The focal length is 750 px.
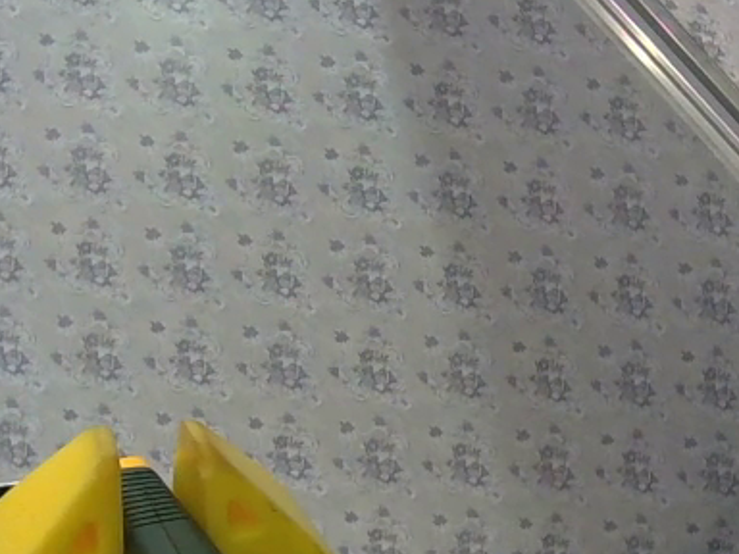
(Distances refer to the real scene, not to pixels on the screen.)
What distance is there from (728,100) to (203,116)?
1.647ft

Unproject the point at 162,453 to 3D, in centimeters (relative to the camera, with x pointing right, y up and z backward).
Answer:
(-19.5, -16.6, -68.5)

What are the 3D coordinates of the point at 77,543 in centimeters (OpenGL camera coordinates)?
(-4.3, -3.9, -10.4)

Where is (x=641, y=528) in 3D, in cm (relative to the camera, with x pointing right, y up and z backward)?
(27.2, -25.3, -76.2)

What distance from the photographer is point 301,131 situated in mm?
726

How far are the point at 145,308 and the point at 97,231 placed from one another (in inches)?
3.33

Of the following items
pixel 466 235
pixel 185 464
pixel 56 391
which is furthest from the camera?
pixel 466 235

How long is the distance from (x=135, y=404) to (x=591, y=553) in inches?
18.62

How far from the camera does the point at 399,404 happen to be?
0.726 metres

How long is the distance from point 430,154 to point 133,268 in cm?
30.3

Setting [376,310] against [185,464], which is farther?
[376,310]

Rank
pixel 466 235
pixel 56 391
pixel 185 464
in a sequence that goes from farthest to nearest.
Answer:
1. pixel 466 235
2. pixel 56 391
3. pixel 185 464

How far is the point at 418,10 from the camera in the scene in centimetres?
75.2

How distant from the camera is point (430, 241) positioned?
0.741 metres

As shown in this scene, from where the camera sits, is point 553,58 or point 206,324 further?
point 553,58

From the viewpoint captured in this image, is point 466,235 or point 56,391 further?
point 466,235

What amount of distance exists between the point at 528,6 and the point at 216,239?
1.238 feet

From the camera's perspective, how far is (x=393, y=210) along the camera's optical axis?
737 millimetres

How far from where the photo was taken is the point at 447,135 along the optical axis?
0.750m

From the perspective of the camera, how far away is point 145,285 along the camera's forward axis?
2.269ft

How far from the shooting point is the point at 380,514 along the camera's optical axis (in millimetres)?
716

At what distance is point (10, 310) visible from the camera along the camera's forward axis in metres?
0.668

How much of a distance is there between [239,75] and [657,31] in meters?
0.399
